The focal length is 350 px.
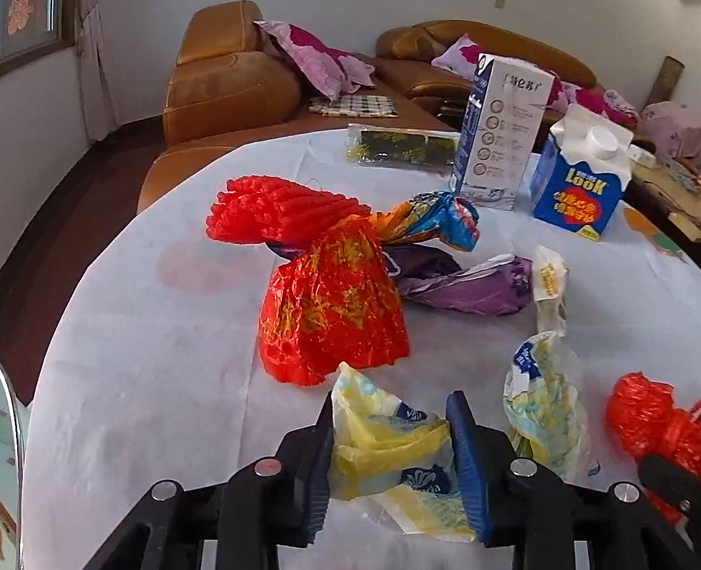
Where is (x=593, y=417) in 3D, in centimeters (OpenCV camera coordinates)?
(12.6, 6.8, 14.4)

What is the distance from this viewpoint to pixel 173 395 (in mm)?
141

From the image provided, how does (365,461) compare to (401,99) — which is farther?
(401,99)

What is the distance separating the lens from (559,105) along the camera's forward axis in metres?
1.94

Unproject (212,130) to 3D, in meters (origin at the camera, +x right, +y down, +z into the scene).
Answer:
(-0.437, -0.482, 0.970)

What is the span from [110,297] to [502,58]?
0.32 meters

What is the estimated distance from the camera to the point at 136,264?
0.655 feet

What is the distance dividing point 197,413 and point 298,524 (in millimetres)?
95

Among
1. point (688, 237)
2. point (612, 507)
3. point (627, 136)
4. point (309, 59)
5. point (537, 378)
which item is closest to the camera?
point (612, 507)

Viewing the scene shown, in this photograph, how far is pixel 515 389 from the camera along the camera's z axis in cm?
12.4

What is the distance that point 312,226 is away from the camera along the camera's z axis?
0.472ft

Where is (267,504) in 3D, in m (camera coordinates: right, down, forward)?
(-0.019, 0.046, 0.063)

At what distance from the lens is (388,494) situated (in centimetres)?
9.6

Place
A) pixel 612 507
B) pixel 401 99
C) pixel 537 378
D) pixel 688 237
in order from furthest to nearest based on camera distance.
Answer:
1. pixel 401 99
2. pixel 688 237
3. pixel 537 378
4. pixel 612 507

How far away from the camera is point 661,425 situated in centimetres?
10.7

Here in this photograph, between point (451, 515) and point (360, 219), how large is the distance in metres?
0.13

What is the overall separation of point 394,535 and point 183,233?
0.22 m

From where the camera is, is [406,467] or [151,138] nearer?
[406,467]

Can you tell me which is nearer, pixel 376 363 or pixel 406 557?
pixel 406 557

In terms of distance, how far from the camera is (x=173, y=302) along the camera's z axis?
0.591ft

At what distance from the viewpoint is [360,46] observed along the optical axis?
213.9 centimetres

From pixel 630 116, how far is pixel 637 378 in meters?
3.20

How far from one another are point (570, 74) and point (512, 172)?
295.6 cm
